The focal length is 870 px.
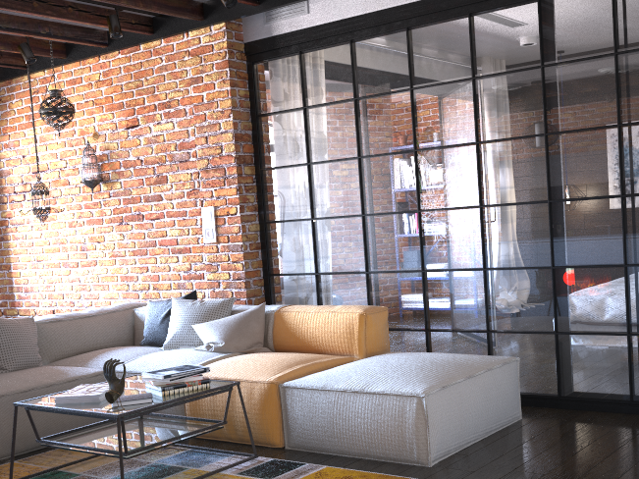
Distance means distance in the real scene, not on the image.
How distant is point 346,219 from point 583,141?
1.67 metres

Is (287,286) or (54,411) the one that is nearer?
(54,411)

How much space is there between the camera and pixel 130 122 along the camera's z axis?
673 centimetres

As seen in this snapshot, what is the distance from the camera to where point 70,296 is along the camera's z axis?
733cm

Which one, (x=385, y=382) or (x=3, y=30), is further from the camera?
(x=3, y=30)

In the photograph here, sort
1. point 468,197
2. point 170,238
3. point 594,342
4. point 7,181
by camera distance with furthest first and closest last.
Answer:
point 7,181 → point 170,238 → point 468,197 → point 594,342

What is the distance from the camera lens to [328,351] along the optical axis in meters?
5.21

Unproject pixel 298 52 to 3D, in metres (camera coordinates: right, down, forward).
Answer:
(-0.14, -1.25, 5.93)

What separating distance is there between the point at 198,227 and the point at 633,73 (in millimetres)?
3180

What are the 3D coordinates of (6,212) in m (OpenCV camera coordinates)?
(-2.77, -0.23, 7.81)

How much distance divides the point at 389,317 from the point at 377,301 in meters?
0.13

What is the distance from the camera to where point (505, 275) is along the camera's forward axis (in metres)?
5.10

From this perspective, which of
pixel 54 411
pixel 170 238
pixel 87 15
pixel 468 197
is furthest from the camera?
pixel 170 238

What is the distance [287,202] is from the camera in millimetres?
6093

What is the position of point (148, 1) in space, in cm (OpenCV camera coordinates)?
(-110, -153, 573)

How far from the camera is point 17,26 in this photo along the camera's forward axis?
6144 millimetres

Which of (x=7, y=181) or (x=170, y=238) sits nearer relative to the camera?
(x=170, y=238)

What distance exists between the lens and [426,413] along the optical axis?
12.9ft

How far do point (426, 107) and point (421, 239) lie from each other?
806mm

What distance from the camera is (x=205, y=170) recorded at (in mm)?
6273

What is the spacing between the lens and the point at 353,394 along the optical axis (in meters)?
4.19

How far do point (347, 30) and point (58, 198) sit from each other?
3.06 meters

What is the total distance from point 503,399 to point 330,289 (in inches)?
67.7
